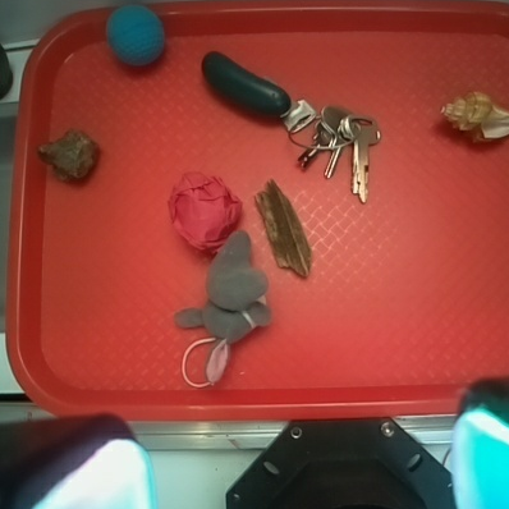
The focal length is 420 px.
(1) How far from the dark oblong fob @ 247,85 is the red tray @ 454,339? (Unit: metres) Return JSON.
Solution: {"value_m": 0.231}
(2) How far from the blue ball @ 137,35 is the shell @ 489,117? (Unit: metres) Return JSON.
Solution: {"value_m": 0.254}
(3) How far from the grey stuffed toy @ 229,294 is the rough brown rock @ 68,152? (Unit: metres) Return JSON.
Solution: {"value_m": 0.155}
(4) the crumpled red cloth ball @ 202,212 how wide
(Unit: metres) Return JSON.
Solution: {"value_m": 0.048}
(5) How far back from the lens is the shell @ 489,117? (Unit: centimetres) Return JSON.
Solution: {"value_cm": 28.9}
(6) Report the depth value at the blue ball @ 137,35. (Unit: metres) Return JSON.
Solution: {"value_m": 0.284}
